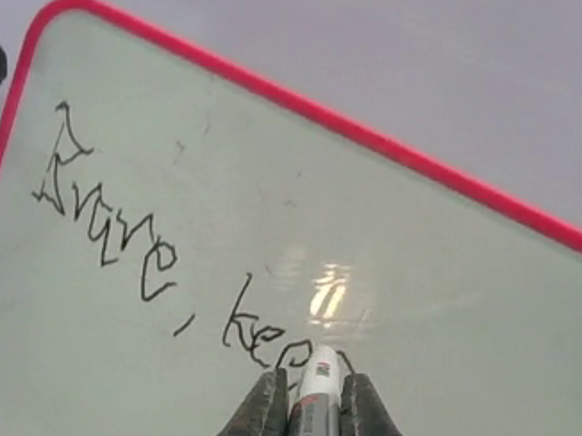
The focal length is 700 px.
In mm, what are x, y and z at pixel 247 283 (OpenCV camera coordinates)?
(-15, 24, 253)

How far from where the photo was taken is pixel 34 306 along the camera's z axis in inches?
11.59

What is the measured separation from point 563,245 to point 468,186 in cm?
3.4

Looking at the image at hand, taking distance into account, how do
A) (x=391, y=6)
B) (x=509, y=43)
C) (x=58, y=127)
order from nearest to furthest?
1. (x=58, y=127)
2. (x=509, y=43)
3. (x=391, y=6)

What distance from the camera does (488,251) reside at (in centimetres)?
21.6

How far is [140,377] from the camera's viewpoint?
272 mm

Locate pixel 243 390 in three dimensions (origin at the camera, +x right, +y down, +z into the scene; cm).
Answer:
(-1.7, 6.3, 25.3)

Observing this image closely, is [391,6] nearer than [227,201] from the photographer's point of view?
No

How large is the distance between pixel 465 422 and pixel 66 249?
0.556ft

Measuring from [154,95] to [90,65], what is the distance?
32 millimetres

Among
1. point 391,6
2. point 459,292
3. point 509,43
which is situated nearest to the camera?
point 459,292

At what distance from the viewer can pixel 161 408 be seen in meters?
0.27

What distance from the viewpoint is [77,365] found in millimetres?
285

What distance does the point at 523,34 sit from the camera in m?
0.57

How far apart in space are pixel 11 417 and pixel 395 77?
1.460ft

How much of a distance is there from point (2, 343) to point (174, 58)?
14.2 centimetres

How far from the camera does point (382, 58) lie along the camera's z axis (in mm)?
633

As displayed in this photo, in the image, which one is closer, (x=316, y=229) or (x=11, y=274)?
(x=316, y=229)

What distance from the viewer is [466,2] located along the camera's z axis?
22.99 inches

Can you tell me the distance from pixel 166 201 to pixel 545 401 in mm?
152

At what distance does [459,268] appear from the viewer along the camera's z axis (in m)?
0.22

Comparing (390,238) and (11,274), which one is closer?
(390,238)

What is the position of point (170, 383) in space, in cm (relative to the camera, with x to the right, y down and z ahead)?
(-4.6, 6.3, 26.6)
